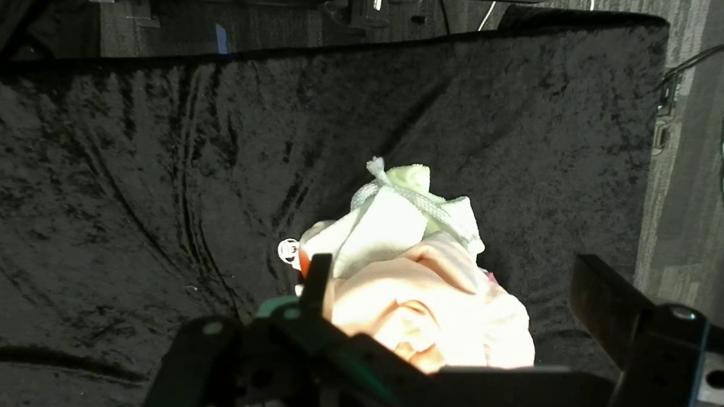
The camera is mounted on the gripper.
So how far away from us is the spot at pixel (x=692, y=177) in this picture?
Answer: Somewhere near 164.8 cm.
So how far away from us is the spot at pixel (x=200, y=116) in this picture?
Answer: Somewhere near 46.2 cm.
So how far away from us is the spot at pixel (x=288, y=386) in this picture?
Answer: Somewhere near 11.6 cm.
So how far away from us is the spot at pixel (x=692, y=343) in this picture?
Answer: Somewhere near 9.6 cm.
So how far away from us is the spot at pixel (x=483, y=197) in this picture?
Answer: Somewhere near 53.2 cm.
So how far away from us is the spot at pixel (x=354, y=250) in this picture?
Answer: Somewhere near 46.0 cm.
